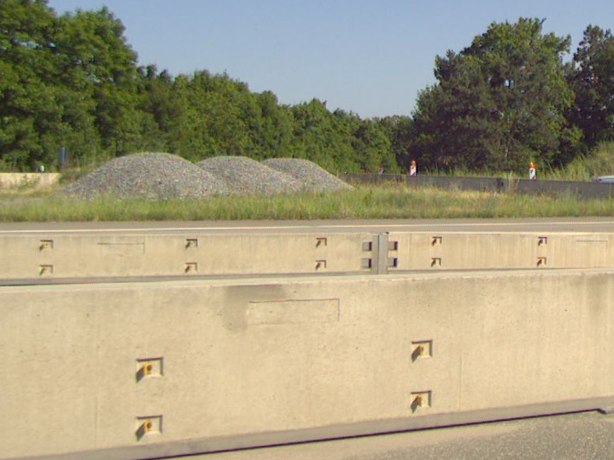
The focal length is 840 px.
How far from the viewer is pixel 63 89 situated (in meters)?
52.5

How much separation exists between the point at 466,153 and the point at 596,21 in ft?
59.2

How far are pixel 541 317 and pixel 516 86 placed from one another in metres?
48.6

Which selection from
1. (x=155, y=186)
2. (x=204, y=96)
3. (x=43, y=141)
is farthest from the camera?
(x=204, y=96)

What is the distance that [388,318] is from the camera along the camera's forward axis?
4.80 meters

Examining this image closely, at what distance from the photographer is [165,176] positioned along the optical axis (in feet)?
78.8

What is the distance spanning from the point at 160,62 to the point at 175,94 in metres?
2.80

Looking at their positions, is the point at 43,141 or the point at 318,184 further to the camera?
the point at 43,141

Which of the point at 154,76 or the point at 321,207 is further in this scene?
the point at 154,76

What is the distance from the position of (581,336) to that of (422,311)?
1118 mm

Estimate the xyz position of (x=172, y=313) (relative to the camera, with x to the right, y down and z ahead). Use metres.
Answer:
(-0.67, 0.40, 4.49)

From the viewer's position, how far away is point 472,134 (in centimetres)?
5165

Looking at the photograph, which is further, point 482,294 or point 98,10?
point 98,10

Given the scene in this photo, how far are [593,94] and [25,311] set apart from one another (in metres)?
58.2

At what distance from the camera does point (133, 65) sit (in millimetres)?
57451

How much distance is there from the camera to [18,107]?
2044 inches

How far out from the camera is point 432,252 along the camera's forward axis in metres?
10.5

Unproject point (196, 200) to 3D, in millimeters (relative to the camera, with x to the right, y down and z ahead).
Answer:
(-2517, -675, 20412)

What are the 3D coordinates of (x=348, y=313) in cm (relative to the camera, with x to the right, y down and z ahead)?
(24, 45, 475)

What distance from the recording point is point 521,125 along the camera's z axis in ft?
175

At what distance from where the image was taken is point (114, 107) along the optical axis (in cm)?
5967

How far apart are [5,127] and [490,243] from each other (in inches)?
1759

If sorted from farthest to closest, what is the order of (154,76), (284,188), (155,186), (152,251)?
(154,76) → (284,188) → (155,186) → (152,251)
